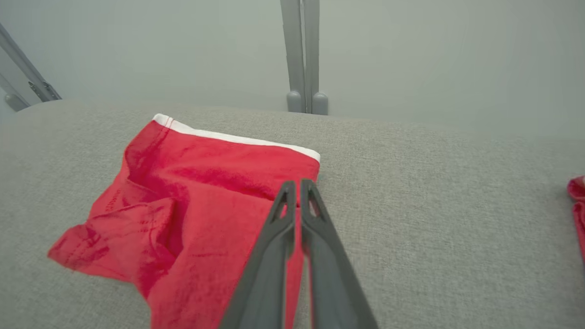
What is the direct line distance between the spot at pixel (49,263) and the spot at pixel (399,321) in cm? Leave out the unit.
27.7

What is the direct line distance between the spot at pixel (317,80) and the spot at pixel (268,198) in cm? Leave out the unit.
47.3

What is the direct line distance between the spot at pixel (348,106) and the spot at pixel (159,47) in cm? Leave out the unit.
52.3

